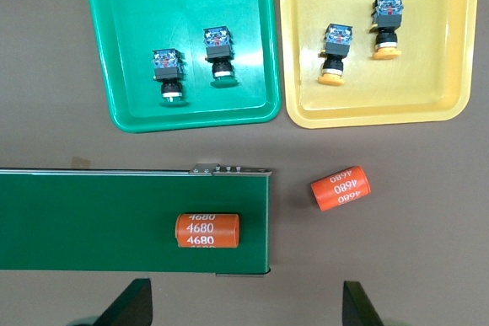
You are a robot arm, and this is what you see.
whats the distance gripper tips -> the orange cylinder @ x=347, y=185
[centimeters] 34.6 cm.
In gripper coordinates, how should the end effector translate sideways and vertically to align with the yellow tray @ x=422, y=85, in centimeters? Right by 24.1 cm, then up by 14.9 cm.
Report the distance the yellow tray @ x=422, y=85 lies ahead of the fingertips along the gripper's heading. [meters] 0.341 m.
